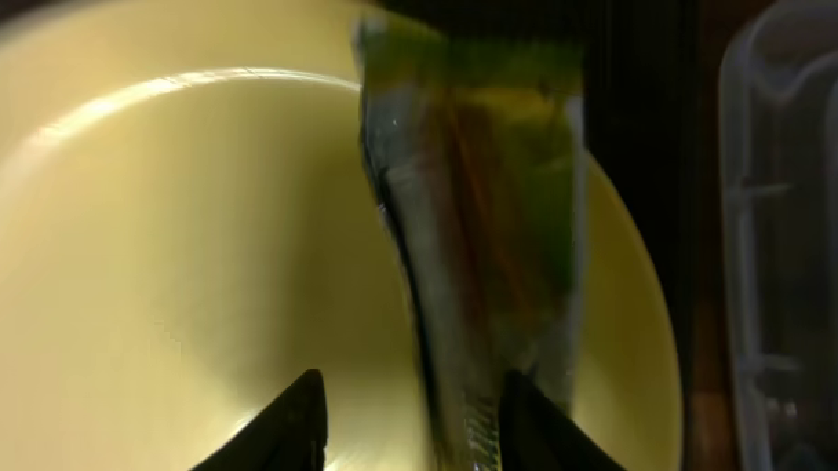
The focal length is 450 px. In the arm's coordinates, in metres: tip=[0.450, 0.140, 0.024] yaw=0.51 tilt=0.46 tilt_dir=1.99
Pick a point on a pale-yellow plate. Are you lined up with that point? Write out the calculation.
Pale-yellow plate: pixel (186, 274)
Where the gripper would land: (404, 384)
Error right in the image ≈ -0.057 m
Error up in the image ≈ 0.027 m
Image right, in the arm's axes = (cos(yaw), sin(yaw)) = (cos(0.51), sin(0.51)) = (0.873, 0.488)
Image up, in the arm's axes = (-sin(yaw), cos(yaw)) = (-0.488, 0.873)
Move = error right × image right + error up × image up = -0.057 × (0.873, 0.488) + 0.027 × (-0.488, 0.873) = (-0.063, -0.004) m
New position = tip + move = (0.450, 0.140) + (-0.063, -0.004) = (0.387, 0.136) m
Length of the move = √((-0.063)² + (-0.004)²) = 0.063 m
Lined up (within 0.02 m)? 0.063 ≥ 0.02, so no
